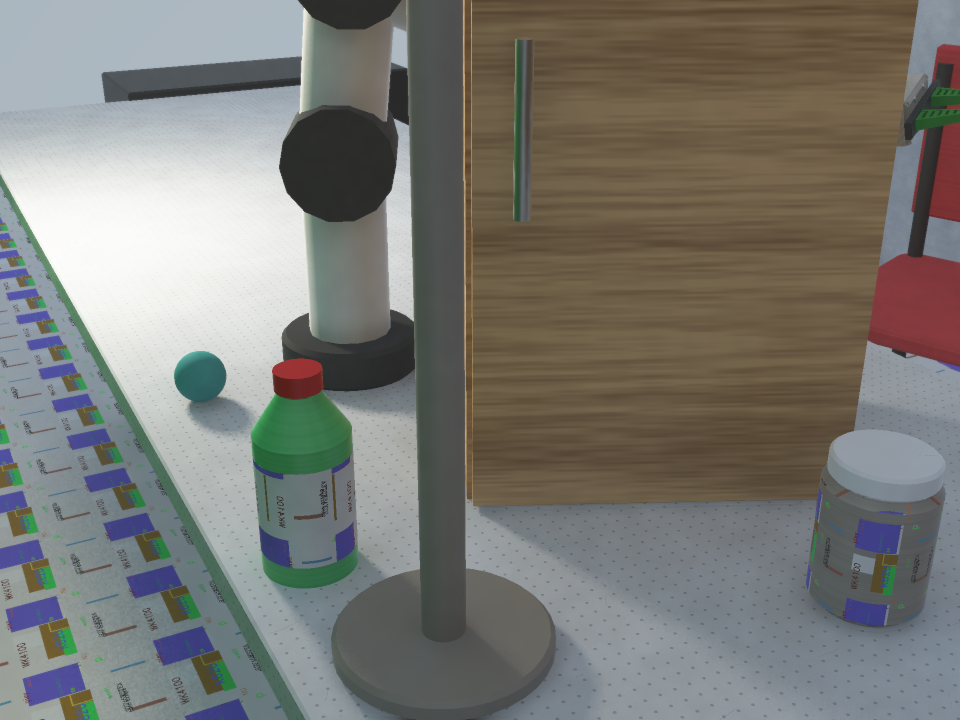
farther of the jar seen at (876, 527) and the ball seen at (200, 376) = ball
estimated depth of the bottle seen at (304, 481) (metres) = 0.688
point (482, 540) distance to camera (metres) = 0.770
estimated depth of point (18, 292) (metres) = 3.299
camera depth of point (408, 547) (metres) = 0.762
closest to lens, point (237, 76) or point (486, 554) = point (486, 554)
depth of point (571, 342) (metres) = 0.757
